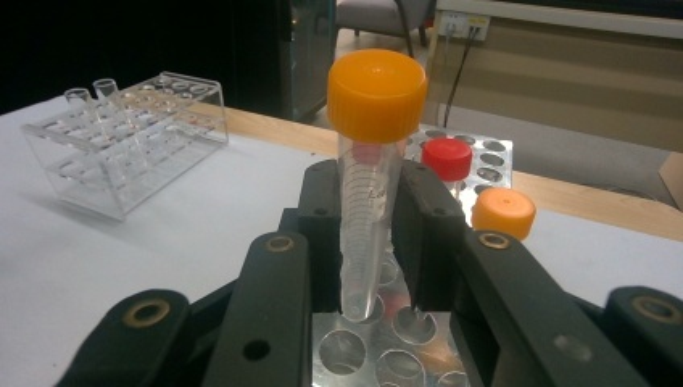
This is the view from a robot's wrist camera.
**With the gripper at the image centre, which of its sides is more likely to bump the orange-capped tube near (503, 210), left or right?**
right

**Pulling the red cap near (447, 152) toward the side edge of the photo it's farthest from: right or left?**
left

